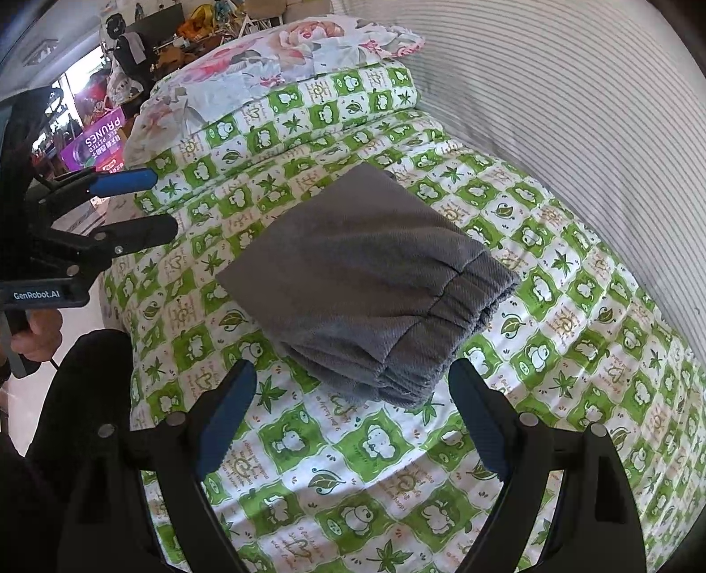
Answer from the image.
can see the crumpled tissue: No.
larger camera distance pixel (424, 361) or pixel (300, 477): Pixel (300, 477).
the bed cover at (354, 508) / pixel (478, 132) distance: 20 inches.
